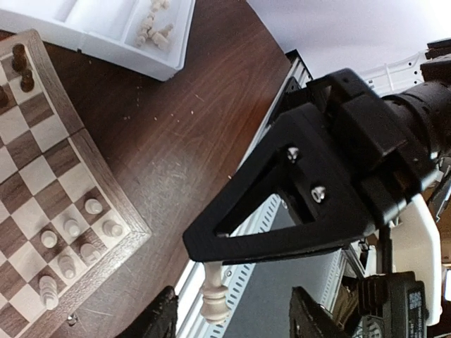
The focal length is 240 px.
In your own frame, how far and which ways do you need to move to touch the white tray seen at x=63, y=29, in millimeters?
The fingertips need to go 193 mm to the left, 160 mm up and 172 mm forward.
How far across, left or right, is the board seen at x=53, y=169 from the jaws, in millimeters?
Probably 177 mm to the left.
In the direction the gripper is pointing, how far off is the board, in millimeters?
Around 109 mm forward.
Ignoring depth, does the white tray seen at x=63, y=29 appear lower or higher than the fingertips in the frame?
The white tray seen at x=63, y=29 is higher in the frame.
